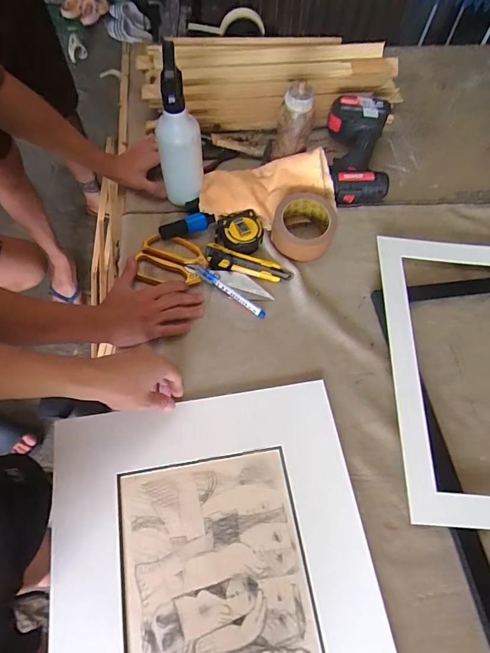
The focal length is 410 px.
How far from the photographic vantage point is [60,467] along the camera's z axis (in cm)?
52.6

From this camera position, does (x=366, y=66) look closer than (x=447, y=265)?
No

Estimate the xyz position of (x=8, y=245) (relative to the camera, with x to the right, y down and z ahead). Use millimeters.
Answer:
(-481, -166, 843)

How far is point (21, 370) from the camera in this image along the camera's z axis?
39.1cm

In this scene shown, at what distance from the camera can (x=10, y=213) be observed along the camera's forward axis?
1.237 metres

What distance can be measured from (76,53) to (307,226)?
1972 millimetres

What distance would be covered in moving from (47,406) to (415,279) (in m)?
1.107

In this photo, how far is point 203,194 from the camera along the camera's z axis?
71.0 centimetres

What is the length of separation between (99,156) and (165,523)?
0.579 metres

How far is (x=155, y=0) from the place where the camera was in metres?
2.102

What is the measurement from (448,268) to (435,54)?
26.54 inches

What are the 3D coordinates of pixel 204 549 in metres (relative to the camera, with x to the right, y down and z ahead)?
(-0.047, 0.261, 0.486)

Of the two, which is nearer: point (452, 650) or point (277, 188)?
point (452, 650)

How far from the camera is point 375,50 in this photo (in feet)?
2.726

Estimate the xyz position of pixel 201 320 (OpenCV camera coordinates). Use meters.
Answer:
(-0.067, -0.009, 0.639)

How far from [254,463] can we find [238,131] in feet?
2.063

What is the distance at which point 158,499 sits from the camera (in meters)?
0.507

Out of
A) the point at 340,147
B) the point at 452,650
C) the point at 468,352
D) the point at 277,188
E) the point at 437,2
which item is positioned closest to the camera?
the point at 452,650

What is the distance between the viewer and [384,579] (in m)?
0.490

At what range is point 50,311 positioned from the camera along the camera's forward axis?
0.515 m

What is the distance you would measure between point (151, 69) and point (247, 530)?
0.850 metres

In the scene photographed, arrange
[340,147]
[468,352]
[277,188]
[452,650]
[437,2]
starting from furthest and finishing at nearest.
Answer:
[437,2]
[340,147]
[277,188]
[468,352]
[452,650]
